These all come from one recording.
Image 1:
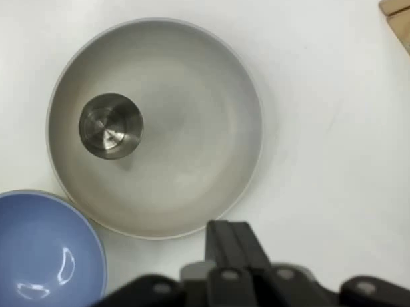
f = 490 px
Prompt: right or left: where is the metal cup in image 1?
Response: Left.

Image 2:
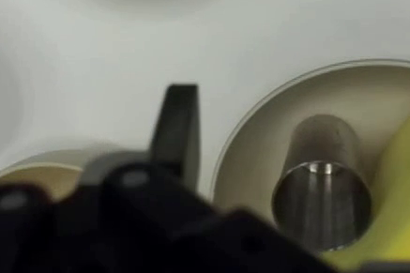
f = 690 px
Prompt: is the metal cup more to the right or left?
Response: Right.

